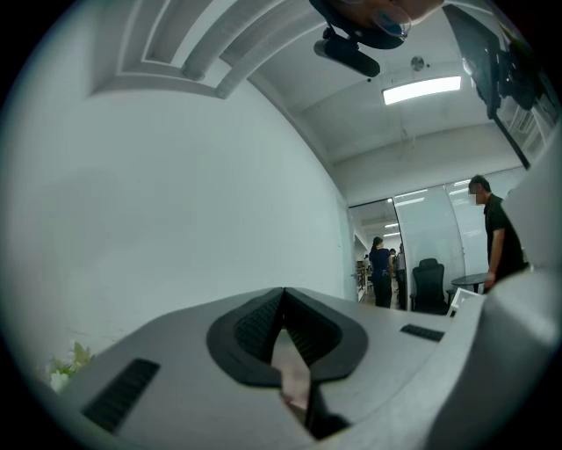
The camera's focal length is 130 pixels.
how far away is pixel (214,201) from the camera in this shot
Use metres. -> About 0.473 metres
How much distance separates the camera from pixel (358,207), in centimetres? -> About 259.5 centimetres
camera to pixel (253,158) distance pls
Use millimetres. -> About 679 millimetres
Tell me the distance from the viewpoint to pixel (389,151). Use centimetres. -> About 200.8 centimetres
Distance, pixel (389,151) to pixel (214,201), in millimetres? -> About 3152 millimetres
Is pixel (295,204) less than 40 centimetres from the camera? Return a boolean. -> False
